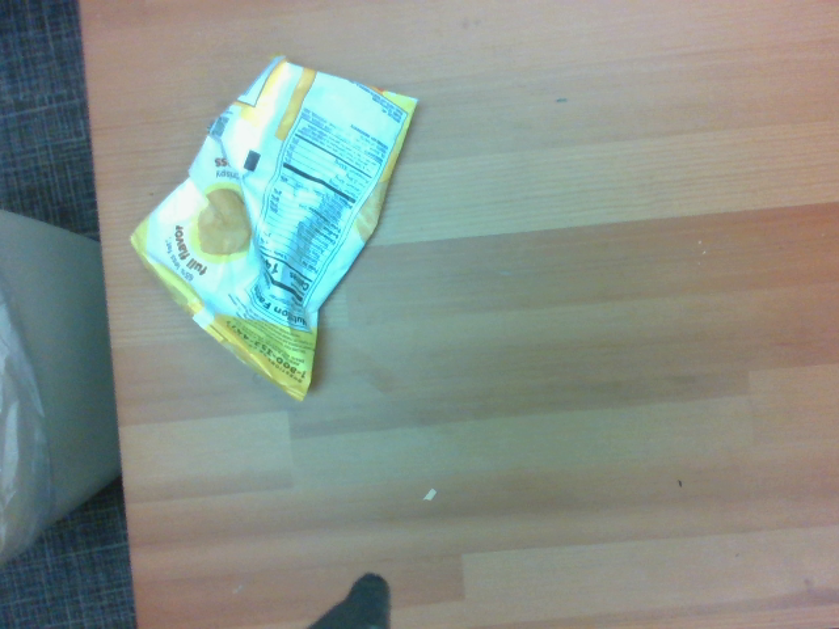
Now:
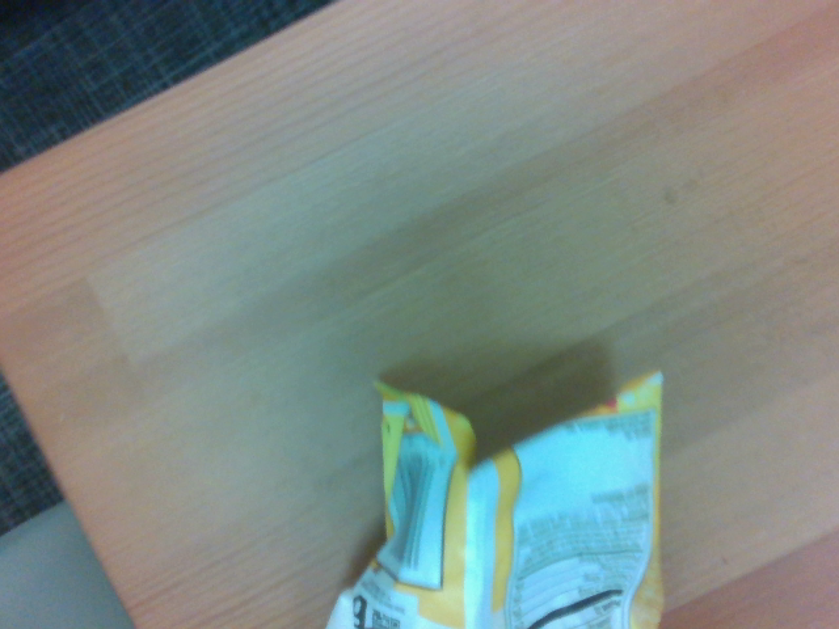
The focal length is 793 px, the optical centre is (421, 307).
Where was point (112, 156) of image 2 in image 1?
out of view
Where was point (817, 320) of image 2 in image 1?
[517, 119]
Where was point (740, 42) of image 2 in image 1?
out of view
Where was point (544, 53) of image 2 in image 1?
out of view
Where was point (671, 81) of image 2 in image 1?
out of view
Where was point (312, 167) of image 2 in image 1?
out of view
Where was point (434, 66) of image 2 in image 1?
out of view
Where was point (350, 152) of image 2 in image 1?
out of view
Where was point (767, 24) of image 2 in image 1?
out of view
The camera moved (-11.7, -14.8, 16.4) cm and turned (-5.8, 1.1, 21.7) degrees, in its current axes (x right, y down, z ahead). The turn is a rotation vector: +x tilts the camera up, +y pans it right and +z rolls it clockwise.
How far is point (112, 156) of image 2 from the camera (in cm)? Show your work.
Match in image 1: out of view, so can't triangulate
Depth by eye ~ 22.3 cm
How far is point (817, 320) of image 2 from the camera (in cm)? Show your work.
Match in image 1: (517, 119)
Lens distortion: small
Without the rotation = (517, 119) rotated by (5.8, -1.1, -21.7) degrees = (411, 14)
Parallax in x = 411 - 817 = -406 px
Pixels from centre = 411 - 421 = -10 px
Depth = (focal length * move right - pixels from centre * move ahead) / parallax = (793 * (-11.7) - (-10) * 16.4) / (-406) = (-9278.1 - (-164)) / (-406) = -9114.1 / (-406) = 22.4 cm
